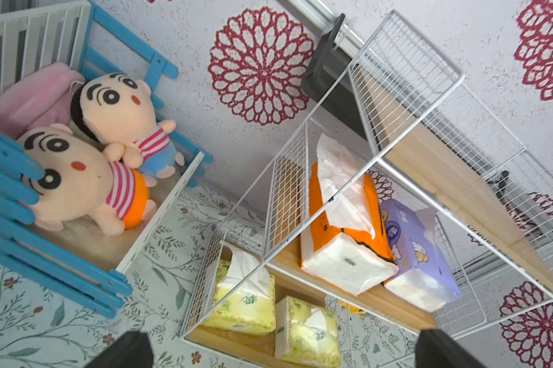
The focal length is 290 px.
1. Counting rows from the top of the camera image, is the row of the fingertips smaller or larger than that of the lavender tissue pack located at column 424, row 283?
The row number is larger for the fingertips.
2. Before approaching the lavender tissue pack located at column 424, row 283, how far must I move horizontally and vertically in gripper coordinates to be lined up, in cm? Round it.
Move 18cm to the right and 21cm down.
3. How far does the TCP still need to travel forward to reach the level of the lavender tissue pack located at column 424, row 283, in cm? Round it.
23cm in the pointing direction.
